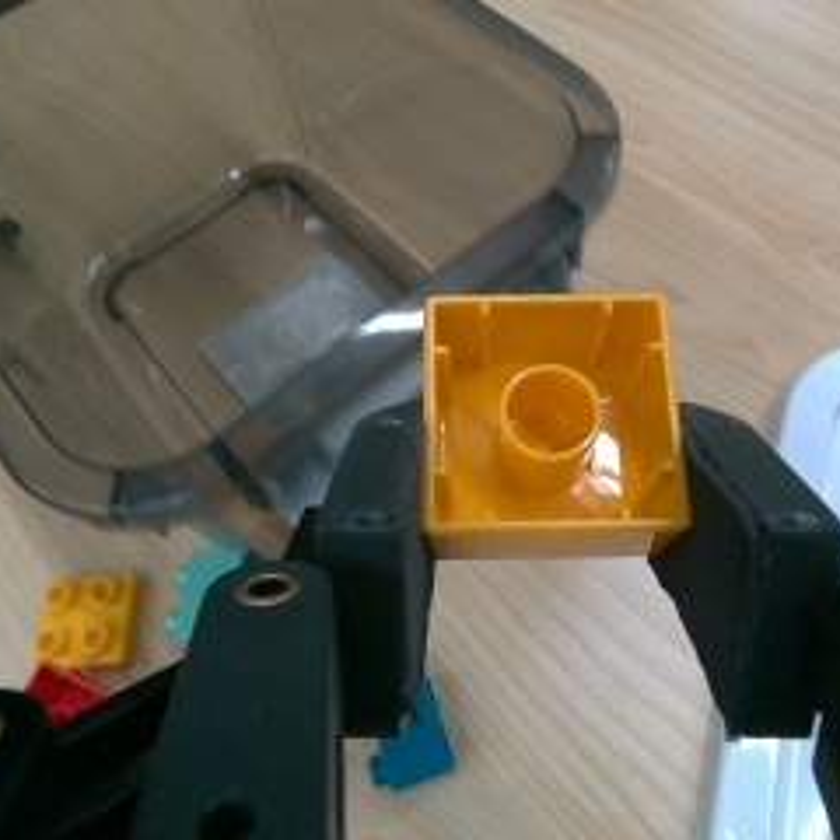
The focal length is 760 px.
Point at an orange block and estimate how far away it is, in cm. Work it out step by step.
Pixel: (92, 603)
Edge pixels: (43, 621), (138, 621)
Size in pixels = 138 - 43 = 95 px
Physical size ≈ 3.3 cm
Depth = focal length × physical size / size in pixels = 760 × 3.3 / 95 = 26.4 cm
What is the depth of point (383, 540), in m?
0.073
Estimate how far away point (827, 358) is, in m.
0.281
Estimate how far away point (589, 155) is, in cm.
18.0
